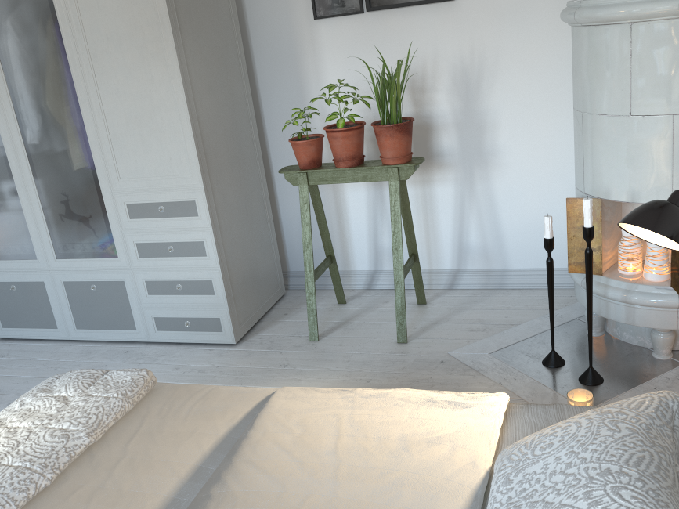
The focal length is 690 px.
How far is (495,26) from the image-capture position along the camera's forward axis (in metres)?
3.13

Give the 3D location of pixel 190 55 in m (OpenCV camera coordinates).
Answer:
(-0.63, -0.84, 2.97)

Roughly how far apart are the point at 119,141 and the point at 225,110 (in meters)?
0.49

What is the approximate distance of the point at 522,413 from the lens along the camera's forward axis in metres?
1.52

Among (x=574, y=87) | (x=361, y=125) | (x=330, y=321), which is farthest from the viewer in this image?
(x=330, y=321)

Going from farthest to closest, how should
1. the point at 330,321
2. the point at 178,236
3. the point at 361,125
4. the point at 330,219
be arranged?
the point at 330,219, the point at 330,321, the point at 178,236, the point at 361,125

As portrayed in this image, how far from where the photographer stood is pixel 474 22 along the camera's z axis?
3.16 metres

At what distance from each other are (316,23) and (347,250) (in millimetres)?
1177

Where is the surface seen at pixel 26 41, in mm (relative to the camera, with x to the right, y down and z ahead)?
(-2297, -1561, 5173)

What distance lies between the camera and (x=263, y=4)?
11.3ft

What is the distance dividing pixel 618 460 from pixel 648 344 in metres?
1.92

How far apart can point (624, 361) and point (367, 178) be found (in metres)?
1.29

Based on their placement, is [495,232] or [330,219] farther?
[330,219]

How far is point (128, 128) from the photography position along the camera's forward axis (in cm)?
307

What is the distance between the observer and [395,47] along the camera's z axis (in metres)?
3.31

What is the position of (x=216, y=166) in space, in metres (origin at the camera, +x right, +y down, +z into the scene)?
(-0.56, -0.40, 3.16)

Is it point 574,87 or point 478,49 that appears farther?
point 478,49

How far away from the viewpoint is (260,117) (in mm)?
3657

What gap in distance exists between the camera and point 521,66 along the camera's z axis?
3.16 metres

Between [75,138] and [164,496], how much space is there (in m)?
4.20

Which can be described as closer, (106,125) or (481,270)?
(106,125)

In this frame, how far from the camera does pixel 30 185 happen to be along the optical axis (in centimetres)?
334

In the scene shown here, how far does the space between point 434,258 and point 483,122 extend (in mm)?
754
